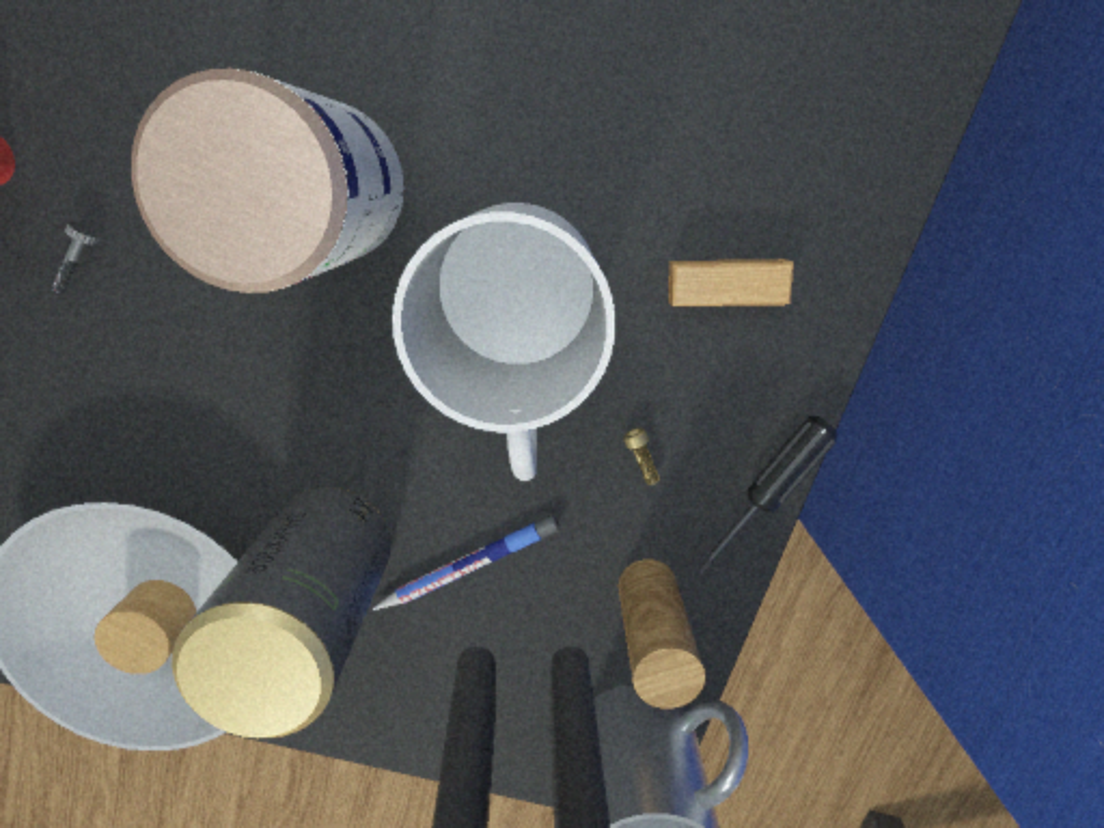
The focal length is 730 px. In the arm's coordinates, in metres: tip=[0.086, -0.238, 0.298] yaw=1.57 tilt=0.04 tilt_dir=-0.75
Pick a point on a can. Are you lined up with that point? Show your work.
Can: pixel (261, 180)
Going straight down, the gripper lands at: (545, 301)
Offset right in the picture ≈ -0.097 m
Offset up in the picture ≈ 0.056 m
Picture right, in the arm's axes = (cos(yaw), sin(yaw)) = (cos(1.57), sin(1.57)) = (0.001, 1.000)
Picture up, in the arm's axes = (-sin(yaw), cos(yaw)) = (-1.000, 0.001)
Move = offset right × picture right + offset up × picture up = -0.097 × (0.001, 1.000) + 0.056 × (-1.000, 0.001) = (-0.056, -0.097) m
New position = tip + move = (0.086, -0.238) + (-0.056, -0.097) = (0.030, -0.335) m
Length of the move = √((-0.056)² + (-0.097)²) = 0.112 m
Lined up (within 0.02 m)? 0.112 ≥ 0.02, so no
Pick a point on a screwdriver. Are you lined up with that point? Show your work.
Screwdriver: pixel (781, 475)
Going straight down, the gripper lands at: (545, 301)
Offset right in the picture ≈ 0.125 m
Offset up in the picture ≈ -0.085 m
Picture right, in the arm's axes = (cos(yaw), sin(yaw)) = (cos(1.57), sin(1.57)) = (0.001, 1.000)
Picture up, in the arm's axes = (-sin(yaw), cos(yaw)) = (-1.000, 0.001)
Move = offset right × picture right + offset up × picture up = 0.125 × (0.001, 1.000) + (-0.085) × (-1.000, 0.001) = (0.085, 0.125) m
New position = tip + move = (0.086, -0.238) + (0.085, 0.125) = (0.171, -0.113) m
Length of the move = √(0.085² + 0.125²) = 0.151 m
Lined up (within 0.02 m)? 0.151 ≥ 0.02, so no
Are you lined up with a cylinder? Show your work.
Cylinder: pixel (658, 637)
Going straight down, the gripper lands at: (545, 301)
Offset right in the picture ≈ 0.058 m
Offset up in the picture ≈ -0.147 m
Picture right, in the arm's axes = (cos(yaw), sin(yaw)) = (cos(1.57), sin(1.57)) = (0.001, 1.000)
Picture up, in the arm's axes = (-sin(yaw), cos(yaw)) = (-1.000, 0.001)
Move = offset right × picture right + offset up × picture up = 0.058 × (0.001, 1.000) + (-0.147) × (-1.000, 0.001) = (0.147, 0.058) m
New position = tip + move = (0.086, -0.238) + (0.147, 0.058) = (0.233, -0.180) m
Length of the move = √(0.147² + 0.058²) = 0.158 m
Lined up (within 0.02 m)? 0.158 ≥ 0.02, so no
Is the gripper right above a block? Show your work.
Block: pixel (729, 283)
Going straight down, the gripper lands at: (545, 301)
Offset right in the picture ≈ 0.089 m
Offset up in the picture ≈ 0.013 m
Picture right, in the arm's axes = (cos(yaw), sin(yaw)) = (cos(1.57), sin(1.57)) = (0.001, 1.000)
Picture up, in the arm's axes = (-sin(yaw), cos(yaw)) = (-1.000, 0.001)
Move = offset right × picture right + offset up × picture up = 0.089 × (0.001, 1.000) + 0.013 × (-1.000, 0.001) = (-0.013, 0.089) m
New position = tip + move = (0.086, -0.238) + (-0.013, 0.089) = (0.073, -0.149) m
Length of the move = √((-0.013)² + 0.089²) = 0.090 m
Lined up (within 0.02 m)? 0.090 ≥ 0.02, so no
